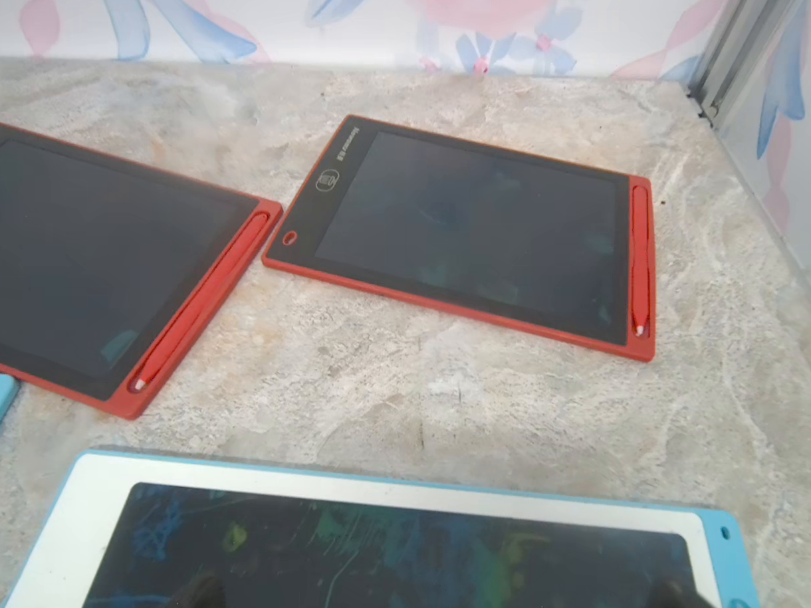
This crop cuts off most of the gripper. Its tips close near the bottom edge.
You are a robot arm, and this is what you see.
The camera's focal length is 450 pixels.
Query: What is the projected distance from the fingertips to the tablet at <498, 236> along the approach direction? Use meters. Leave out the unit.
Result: 0.222
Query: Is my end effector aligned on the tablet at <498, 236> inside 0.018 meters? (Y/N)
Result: N
